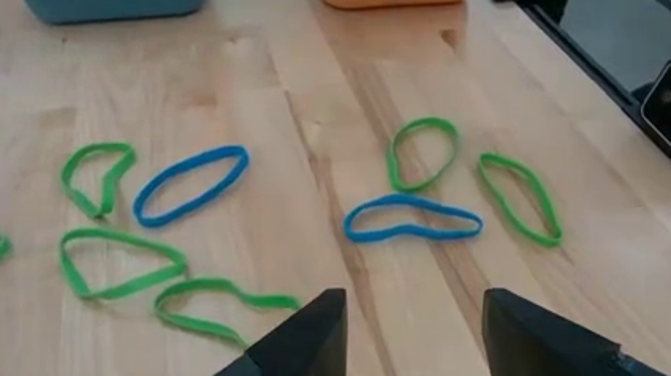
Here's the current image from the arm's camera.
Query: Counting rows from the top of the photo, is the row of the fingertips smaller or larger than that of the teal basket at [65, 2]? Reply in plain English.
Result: The row number is larger for the fingertips.
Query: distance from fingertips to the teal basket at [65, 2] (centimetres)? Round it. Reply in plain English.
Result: It's 42 cm.
